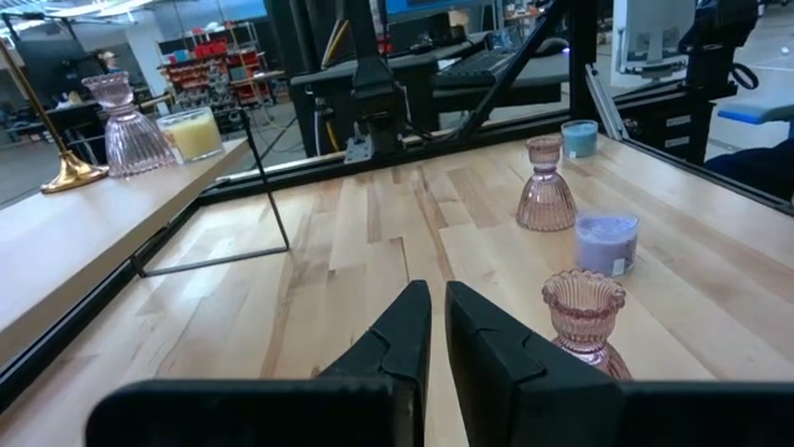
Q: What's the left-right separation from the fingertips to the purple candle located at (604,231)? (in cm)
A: I need to move sideways to line up with the purple candle located at (604,231), and the move is 16.0 centimetres to the right.
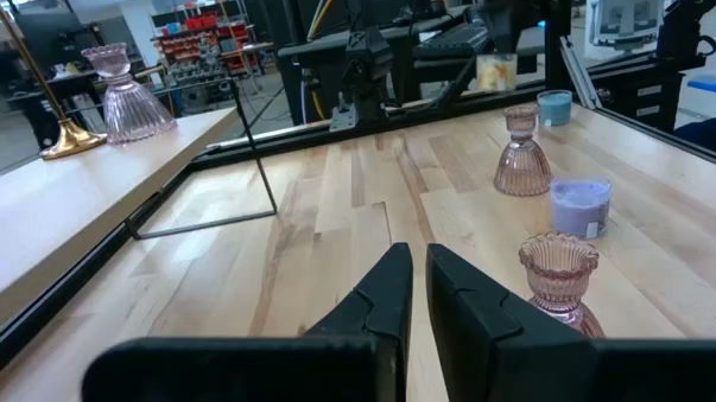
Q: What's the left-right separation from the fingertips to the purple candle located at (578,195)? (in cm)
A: I need to move sideways to line up with the purple candle located at (578,195), and the move is 16.0 centimetres to the right.
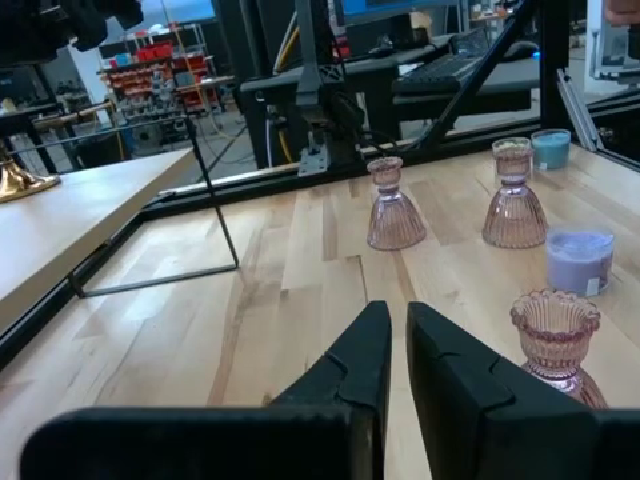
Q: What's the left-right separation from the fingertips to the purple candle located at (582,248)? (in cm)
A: I need to move sideways to line up with the purple candle located at (582,248), and the move is 16.3 centimetres to the right.
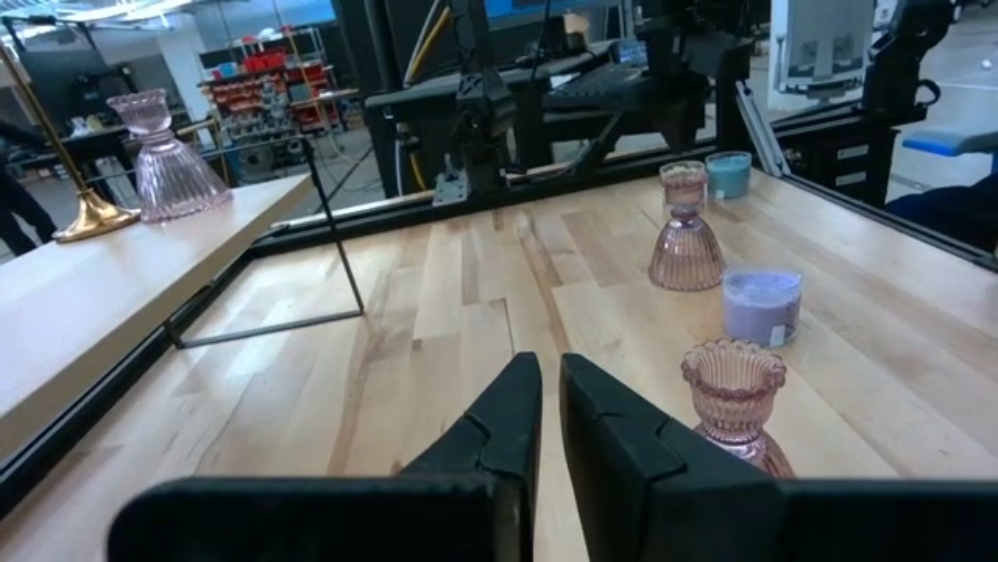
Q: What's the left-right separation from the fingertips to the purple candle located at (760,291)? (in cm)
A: I need to move sideways to line up with the purple candle located at (760,291), and the move is 16.0 centimetres to the right.
